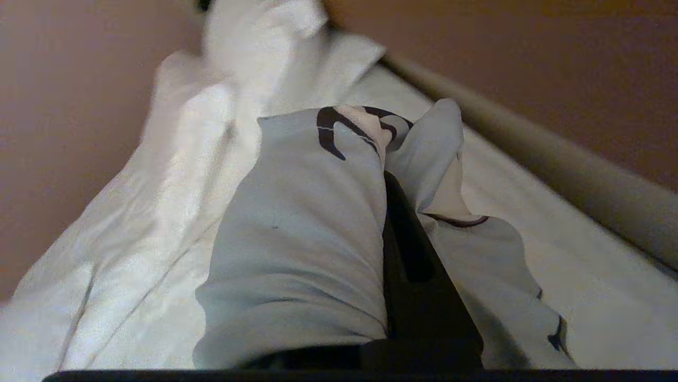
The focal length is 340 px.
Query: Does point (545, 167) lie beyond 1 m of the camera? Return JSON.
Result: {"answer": false}
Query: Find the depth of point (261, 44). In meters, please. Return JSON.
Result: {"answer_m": 0.774}
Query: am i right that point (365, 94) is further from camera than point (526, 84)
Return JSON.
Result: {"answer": true}
